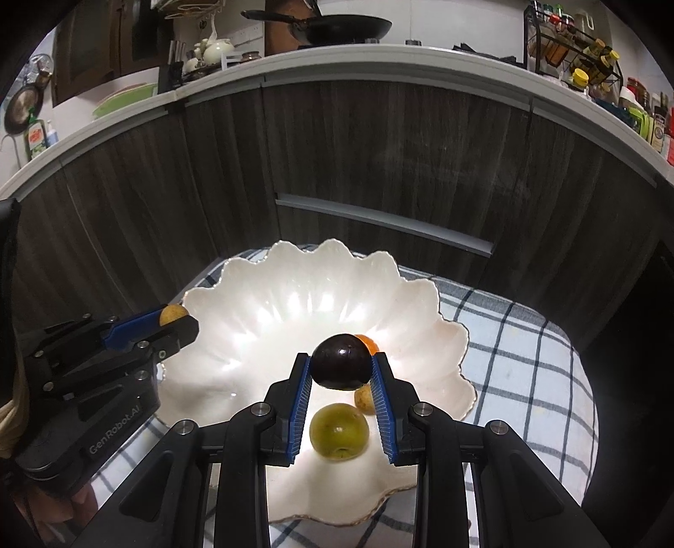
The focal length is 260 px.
est. distance the glossy dark plum at column 341, row 367 to the checked cloth at column 527, row 363:
27.0 centimetres
the glossy dark plum at column 341, row 367 grip opening:
2.7 centimetres
farther from lens, the checked cloth at column 527, row 363 or the smooth green fruit at column 339, row 431:
the checked cloth
the glossy dark plum at column 341, row 367 distance from lens:
10.5 centimetres
